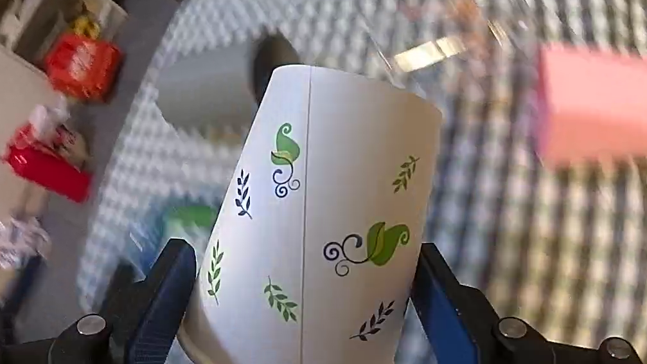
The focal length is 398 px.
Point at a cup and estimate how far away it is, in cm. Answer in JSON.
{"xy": [316, 239], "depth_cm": 8.9}
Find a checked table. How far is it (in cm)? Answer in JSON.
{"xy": [592, 278], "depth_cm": 16.5}
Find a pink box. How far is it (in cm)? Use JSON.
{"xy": [617, 111], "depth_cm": 14.5}
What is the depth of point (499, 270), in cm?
19.4
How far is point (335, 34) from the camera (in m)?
0.32
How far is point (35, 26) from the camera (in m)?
1.48
